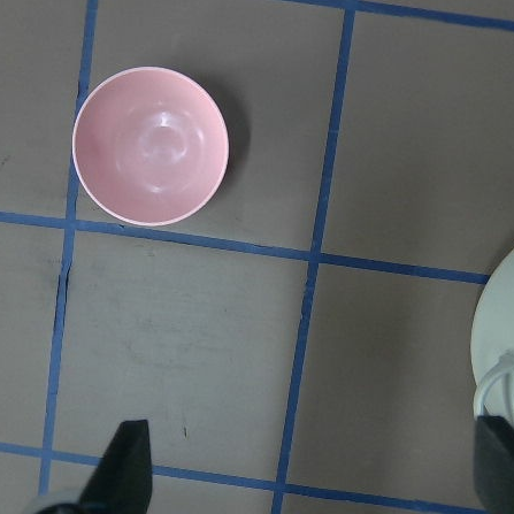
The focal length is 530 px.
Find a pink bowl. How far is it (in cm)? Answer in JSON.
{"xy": [150, 139], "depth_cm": 50.4}
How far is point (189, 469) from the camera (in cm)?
54.3
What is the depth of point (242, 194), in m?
0.514
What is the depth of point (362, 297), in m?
0.522
